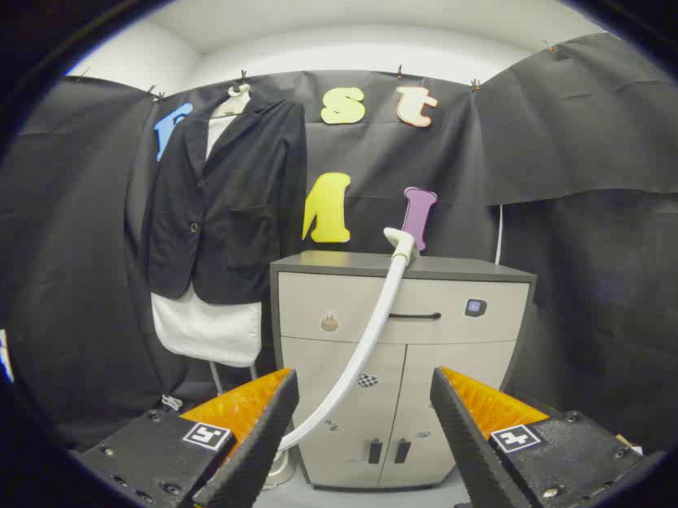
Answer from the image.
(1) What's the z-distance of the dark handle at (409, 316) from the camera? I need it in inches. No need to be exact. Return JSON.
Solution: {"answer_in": 18}
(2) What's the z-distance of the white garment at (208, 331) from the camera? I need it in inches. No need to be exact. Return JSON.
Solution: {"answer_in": 22}
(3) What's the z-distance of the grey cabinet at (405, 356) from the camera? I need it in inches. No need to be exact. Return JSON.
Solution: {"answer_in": 19}
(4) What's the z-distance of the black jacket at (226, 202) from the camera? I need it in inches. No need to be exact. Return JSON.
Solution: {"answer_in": 23}
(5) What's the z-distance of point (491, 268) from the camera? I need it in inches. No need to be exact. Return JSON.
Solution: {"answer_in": 21}
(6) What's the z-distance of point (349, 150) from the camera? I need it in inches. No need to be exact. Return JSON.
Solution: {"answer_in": 42}
